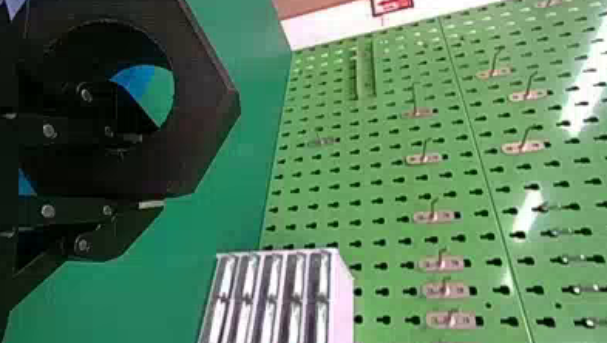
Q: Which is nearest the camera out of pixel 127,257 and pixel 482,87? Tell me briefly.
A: Of the two, pixel 127,257 and pixel 482,87, the one nearest the camera is pixel 127,257.
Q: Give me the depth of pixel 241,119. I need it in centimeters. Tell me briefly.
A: Along the camera's viewing axis, pixel 241,119 is 75.6 cm out.
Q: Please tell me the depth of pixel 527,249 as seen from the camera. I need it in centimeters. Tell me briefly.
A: The depth of pixel 527,249 is 59.0 cm.
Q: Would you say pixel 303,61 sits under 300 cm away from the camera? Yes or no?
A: yes
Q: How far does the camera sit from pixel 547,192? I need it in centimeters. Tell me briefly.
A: The estimated depth of pixel 547,192 from the camera is 63.8 cm.
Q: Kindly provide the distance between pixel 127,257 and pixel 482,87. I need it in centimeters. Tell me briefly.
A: The distance separating pixel 127,257 and pixel 482,87 is roughly 85.6 cm.
